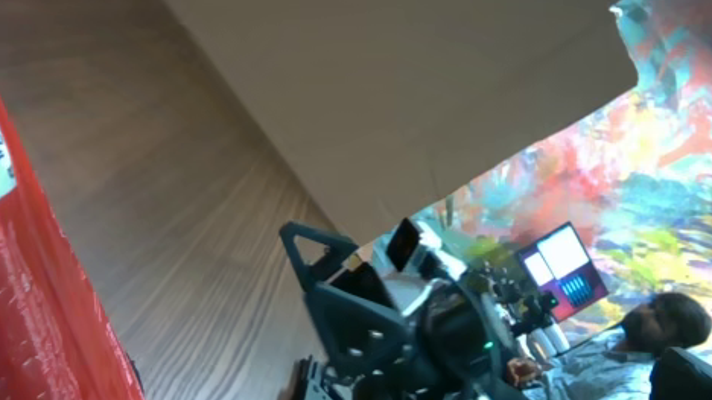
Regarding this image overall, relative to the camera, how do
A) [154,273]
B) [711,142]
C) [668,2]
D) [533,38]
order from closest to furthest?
[154,273] < [533,38] < [668,2] < [711,142]

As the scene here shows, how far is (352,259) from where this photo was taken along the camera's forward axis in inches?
18.78

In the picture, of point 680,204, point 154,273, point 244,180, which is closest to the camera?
point 154,273

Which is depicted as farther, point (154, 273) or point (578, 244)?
point (578, 244)

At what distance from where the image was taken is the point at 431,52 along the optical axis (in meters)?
0.898

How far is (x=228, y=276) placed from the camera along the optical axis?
654 mm

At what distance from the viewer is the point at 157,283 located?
0.542 m

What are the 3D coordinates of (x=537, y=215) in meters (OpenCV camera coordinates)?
(1.058, 0.089, 2.794)

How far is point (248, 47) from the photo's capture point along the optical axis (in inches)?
35.89

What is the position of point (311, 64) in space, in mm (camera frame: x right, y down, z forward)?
(-81, -248, 918)

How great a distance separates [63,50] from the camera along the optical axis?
1.941ft

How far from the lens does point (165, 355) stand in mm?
503

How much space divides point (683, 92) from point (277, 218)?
2.329 m

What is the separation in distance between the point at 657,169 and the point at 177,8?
8.298ft

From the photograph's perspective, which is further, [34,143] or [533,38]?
[533,38]

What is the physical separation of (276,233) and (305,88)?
0.957 feet

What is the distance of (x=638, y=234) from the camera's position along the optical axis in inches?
106.56

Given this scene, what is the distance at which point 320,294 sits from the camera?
0.350 meters

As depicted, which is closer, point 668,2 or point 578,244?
point 668,2

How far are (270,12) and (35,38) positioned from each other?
0.406m

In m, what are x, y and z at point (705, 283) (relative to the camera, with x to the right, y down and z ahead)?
(2.081, 0.500, 2.758)

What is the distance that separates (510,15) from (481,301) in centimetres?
61.8

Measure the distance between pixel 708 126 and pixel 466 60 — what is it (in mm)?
2136
